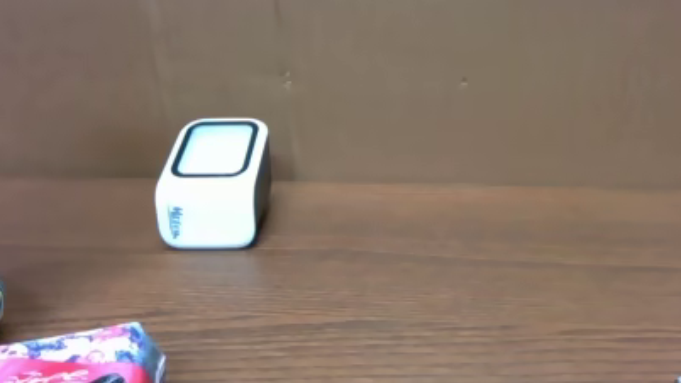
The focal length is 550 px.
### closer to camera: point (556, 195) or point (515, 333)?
point (515, 333)

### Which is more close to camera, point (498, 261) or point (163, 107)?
point (498, 261)

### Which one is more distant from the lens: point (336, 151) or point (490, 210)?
point (336, 151)

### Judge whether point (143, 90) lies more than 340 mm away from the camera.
yes

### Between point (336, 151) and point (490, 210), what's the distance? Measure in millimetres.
192 mm

